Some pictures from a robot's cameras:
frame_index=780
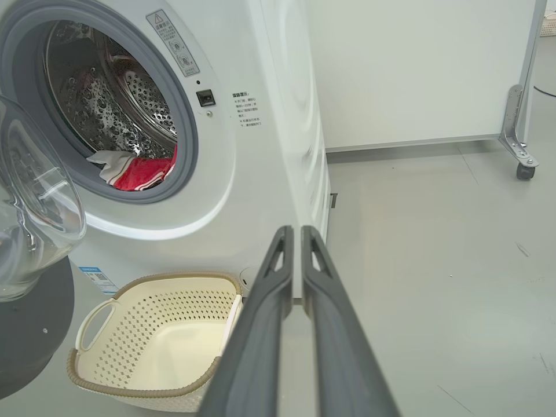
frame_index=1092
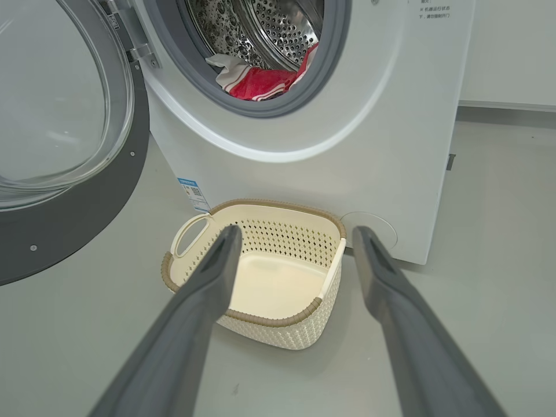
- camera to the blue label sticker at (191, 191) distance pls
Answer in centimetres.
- About 68.8 cm.
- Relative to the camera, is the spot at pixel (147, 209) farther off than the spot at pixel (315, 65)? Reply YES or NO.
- YES.
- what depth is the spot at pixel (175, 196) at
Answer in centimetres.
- It's roughly 88.7 cm from the lens.
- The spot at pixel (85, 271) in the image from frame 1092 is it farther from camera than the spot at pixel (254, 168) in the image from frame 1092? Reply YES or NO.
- YES.
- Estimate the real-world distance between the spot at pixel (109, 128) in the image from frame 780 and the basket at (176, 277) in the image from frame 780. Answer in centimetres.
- I'd say 32.9 cm.
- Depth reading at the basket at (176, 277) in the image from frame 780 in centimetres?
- It's 57.6 cm away.
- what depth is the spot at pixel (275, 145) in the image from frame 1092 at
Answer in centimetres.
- Depth: 49.7 cm.
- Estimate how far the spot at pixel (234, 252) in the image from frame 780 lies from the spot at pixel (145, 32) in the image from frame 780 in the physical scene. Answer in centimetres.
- ~35.6 cm
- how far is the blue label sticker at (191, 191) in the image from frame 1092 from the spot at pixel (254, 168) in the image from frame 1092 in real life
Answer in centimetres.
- Roughly 22.3 cm in a straight line.
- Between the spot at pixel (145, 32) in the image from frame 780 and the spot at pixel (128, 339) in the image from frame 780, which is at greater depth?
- Farther: the spot at pixel (128, 339) in the image from frame 780
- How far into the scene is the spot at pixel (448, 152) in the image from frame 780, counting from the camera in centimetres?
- Somewhere near 97.0 cm.
